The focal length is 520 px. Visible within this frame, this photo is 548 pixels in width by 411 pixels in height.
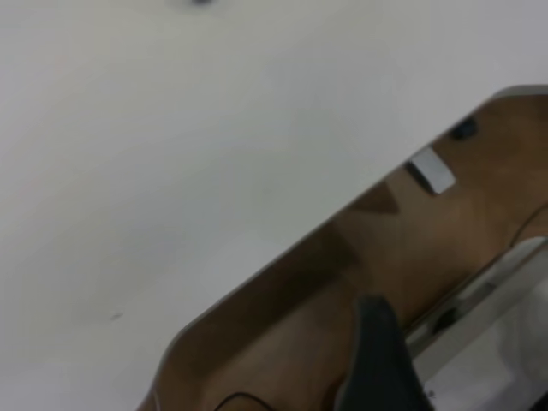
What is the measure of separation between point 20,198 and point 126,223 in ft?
0.246

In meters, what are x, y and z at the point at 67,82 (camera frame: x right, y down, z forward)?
(-0.162, -0.099, 0.404)

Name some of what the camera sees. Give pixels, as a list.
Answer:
- white tape strip (432,169)

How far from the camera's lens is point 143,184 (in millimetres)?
382

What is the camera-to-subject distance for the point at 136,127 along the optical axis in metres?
0.397

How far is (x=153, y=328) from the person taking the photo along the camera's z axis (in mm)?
346

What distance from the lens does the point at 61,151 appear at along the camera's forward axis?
38.4 cm

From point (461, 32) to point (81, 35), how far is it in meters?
0.312

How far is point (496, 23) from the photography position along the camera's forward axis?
1.488 ft

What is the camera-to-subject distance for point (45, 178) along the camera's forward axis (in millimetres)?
376

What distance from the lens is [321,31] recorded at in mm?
439

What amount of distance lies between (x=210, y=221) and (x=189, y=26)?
17.1 centimetres

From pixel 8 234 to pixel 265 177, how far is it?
0.180 meters

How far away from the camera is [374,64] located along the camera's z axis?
0.430m

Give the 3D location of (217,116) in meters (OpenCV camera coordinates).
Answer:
(-0.048, -0.074, 0.406)
